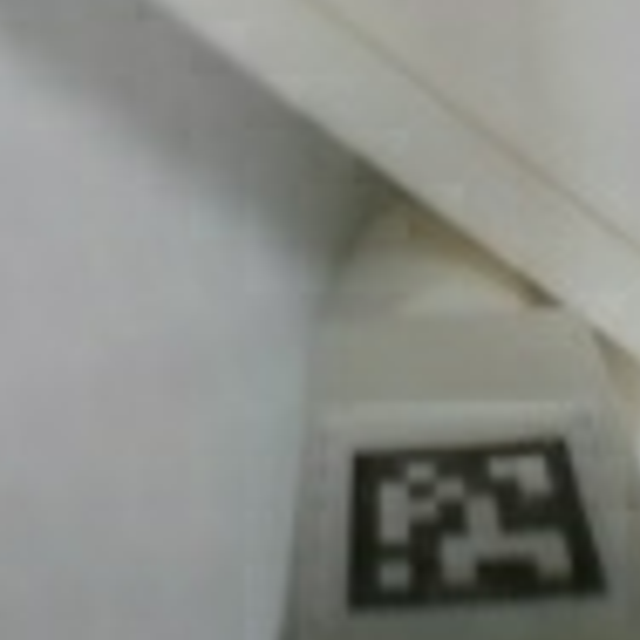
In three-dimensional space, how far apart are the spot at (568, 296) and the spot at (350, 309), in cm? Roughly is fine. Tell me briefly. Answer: approx 3 centimetres
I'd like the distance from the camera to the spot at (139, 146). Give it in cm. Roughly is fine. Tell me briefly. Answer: Roughly 15 centimetres.
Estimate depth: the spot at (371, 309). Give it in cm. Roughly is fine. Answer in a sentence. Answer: Its depth is about 13 centimetres.
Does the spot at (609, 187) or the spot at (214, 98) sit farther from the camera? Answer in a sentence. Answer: It would be the spot at (214, 98).
